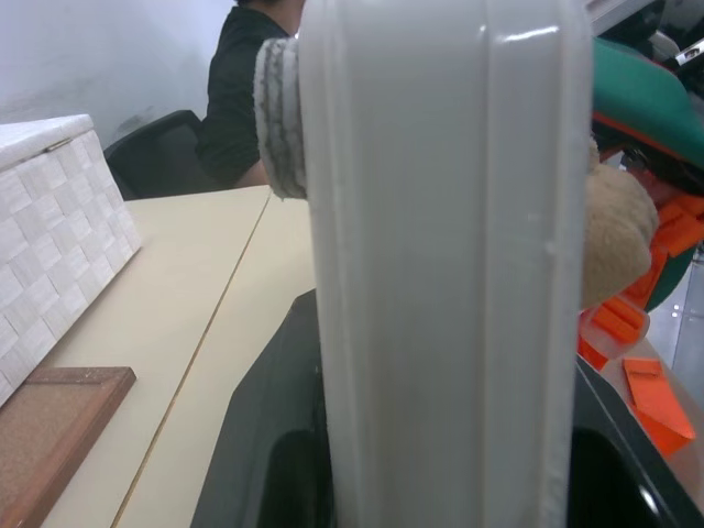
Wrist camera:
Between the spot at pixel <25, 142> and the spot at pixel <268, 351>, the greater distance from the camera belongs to the spot at pixel <25, 142>.
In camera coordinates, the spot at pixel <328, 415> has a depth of 60 mm.
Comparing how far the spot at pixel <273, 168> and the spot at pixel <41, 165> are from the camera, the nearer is the spot at pixel <273, 168>.
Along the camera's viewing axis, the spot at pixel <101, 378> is 381 mm out.
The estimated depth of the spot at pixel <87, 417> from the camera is 344 mm.
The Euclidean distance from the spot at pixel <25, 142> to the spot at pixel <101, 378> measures 235 mm.
